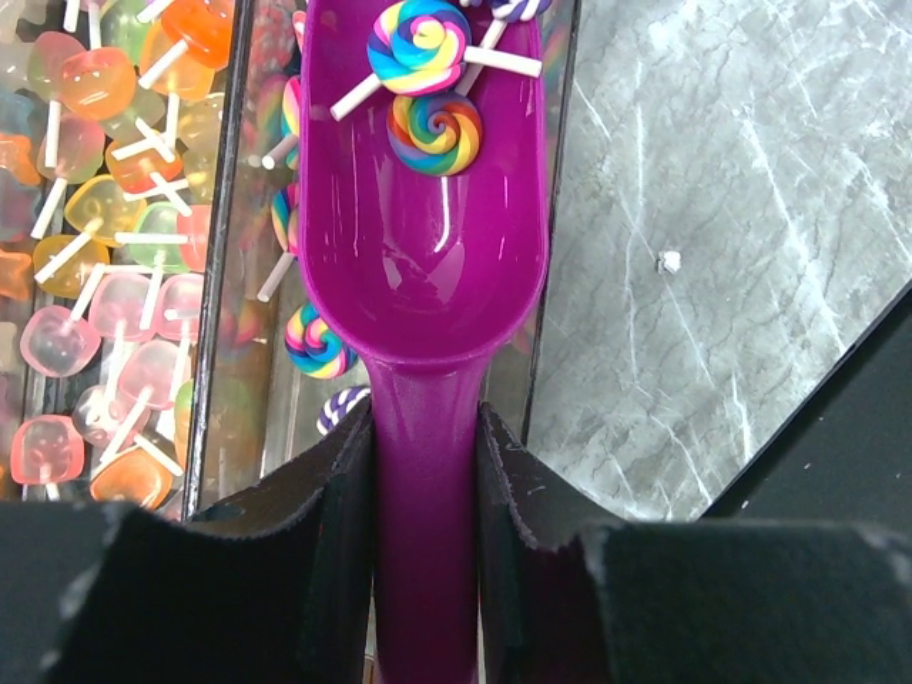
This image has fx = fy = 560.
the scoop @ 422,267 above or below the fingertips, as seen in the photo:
Above.
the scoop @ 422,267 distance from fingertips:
39mm.
